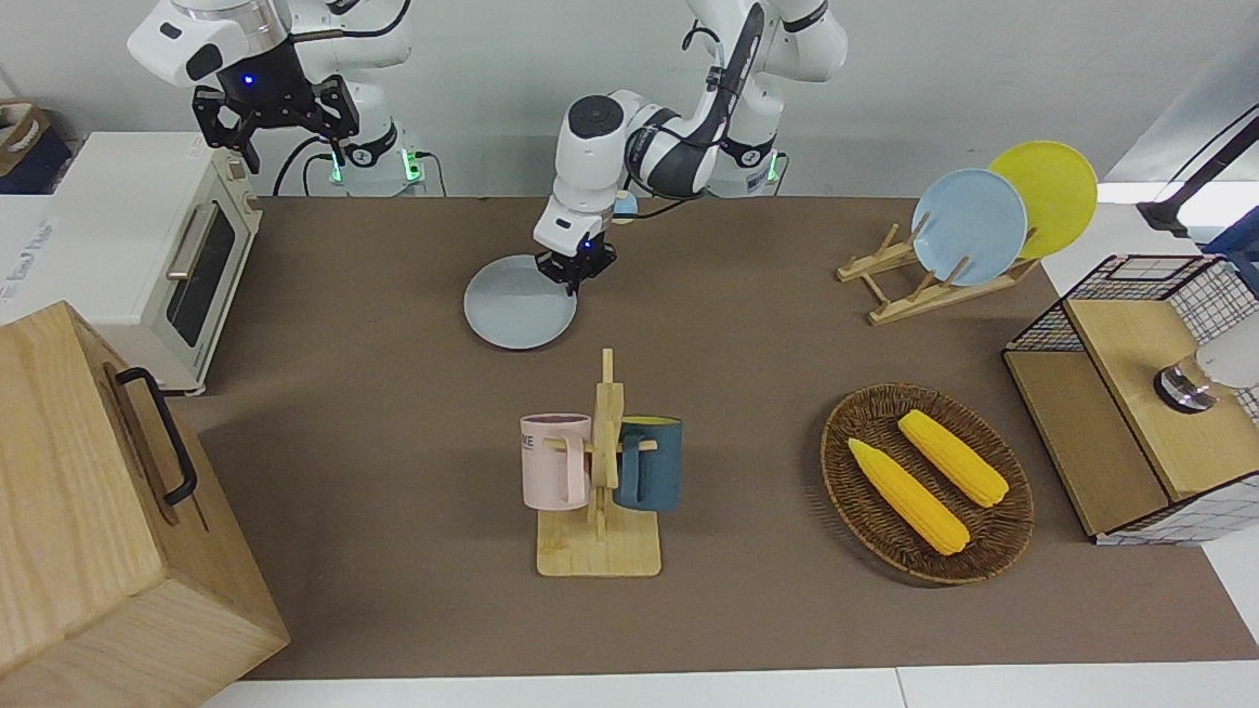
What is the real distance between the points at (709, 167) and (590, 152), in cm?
17.0
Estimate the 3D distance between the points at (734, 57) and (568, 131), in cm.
22.6
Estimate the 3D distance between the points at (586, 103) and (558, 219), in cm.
15.9
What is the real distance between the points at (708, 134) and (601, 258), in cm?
27.8
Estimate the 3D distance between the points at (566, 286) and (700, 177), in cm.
30.8
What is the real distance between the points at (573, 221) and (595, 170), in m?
0.091
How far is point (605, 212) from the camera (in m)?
0.911
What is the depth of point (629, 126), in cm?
86.9
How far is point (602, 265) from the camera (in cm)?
105.1
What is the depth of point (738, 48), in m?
0.820
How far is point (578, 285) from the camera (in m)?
1.078
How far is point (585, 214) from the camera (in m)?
0.898
